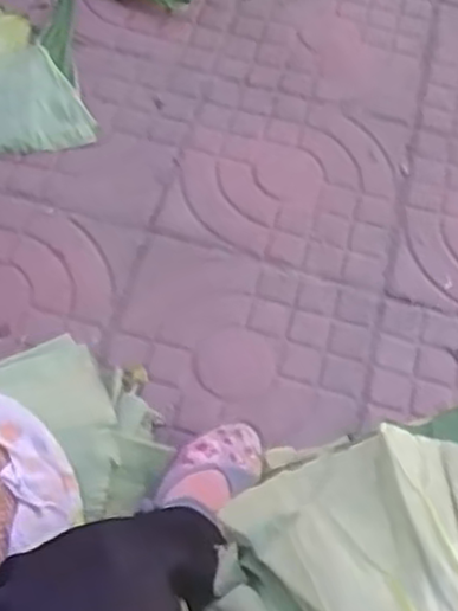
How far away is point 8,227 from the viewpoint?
105.4 centimetres

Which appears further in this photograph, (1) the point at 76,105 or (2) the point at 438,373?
(1) the point at 76,105

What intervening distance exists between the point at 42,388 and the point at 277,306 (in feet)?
1.007

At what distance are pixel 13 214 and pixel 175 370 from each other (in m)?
0.289

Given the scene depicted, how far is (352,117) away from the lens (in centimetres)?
122.3

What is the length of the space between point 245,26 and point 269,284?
0.485m

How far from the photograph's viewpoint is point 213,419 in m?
0.961

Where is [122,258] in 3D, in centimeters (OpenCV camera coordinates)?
(-13.2, -5.8, 105.9)

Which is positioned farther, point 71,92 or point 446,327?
point 71,92

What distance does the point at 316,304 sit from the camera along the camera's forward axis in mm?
1063

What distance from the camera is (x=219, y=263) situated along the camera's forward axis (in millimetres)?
1074

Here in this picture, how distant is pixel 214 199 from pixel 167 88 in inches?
8.46

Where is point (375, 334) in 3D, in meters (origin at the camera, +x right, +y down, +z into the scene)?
(0.176, 0.035, 1.043)

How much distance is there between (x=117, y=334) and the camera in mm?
1007

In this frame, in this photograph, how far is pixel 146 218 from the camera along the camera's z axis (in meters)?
1.085

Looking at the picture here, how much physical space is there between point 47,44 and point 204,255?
40.3 centimetres

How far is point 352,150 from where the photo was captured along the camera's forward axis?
120.1 cm

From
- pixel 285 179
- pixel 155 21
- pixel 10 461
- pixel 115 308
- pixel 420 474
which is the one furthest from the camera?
pixel 155 21

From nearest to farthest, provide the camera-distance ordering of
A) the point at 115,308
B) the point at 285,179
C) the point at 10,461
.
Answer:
the point at 10,461
the point at 115,308
the point at 285,179

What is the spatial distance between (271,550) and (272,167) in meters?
0.647

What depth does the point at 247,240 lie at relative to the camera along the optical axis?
109.2cm

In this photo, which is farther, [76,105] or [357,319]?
[76,105]

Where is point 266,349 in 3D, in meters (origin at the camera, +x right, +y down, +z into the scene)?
(0.044, 0.052, 1.020)
